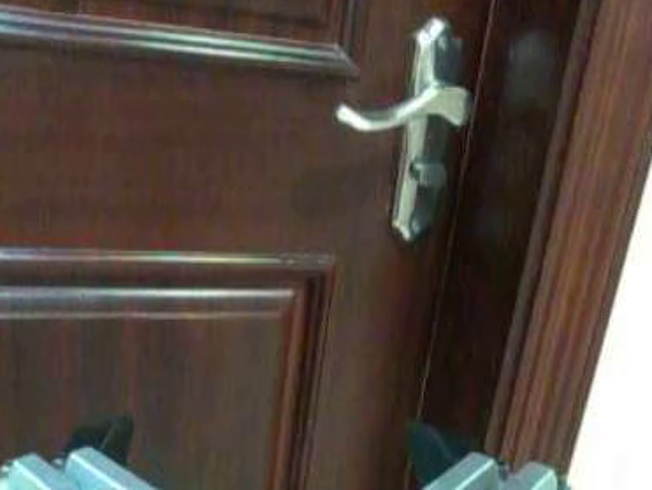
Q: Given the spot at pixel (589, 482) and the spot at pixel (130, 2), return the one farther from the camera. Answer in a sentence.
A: The spot at pixel (589, 482) lies farther out.
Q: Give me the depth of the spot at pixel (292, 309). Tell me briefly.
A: 518 mm or so.
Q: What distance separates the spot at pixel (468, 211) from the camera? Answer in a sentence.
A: The depth is 534 mm.
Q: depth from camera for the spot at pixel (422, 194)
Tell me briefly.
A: Somewhere near 524 mm.
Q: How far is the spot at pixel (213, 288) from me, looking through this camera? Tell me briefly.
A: 484 mm.
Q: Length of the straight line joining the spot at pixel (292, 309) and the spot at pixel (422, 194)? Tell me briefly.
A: ~139 mm
